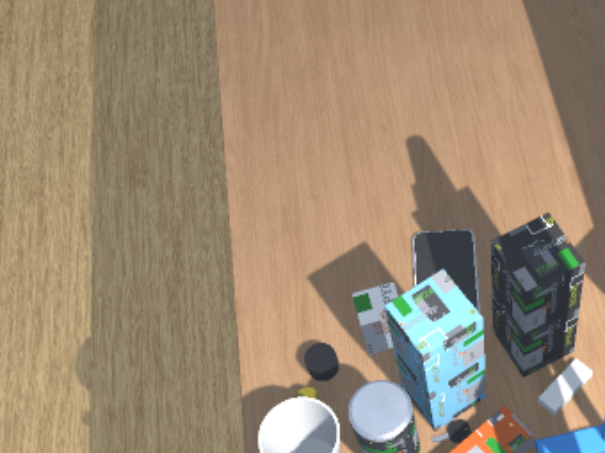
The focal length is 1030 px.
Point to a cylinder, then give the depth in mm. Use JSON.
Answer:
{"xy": [321, 361], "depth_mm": 1195}

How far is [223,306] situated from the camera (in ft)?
7.69

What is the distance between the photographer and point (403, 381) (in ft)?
3.81

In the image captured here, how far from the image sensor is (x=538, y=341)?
1.10 metres

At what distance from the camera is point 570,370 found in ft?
3.76

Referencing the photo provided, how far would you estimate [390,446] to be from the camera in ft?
3.46

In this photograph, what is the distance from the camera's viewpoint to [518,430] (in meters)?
1.09

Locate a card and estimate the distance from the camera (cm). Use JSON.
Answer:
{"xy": [374, 315], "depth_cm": 124.3}

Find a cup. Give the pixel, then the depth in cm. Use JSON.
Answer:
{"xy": [301, 441], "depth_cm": 117.0}

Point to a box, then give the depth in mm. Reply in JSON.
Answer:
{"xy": [438, 349], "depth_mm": 990}

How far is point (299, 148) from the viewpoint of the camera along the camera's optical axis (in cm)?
139.8

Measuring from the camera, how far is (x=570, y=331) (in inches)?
44.08

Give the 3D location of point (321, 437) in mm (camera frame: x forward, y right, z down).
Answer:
(1165, 22, 240)
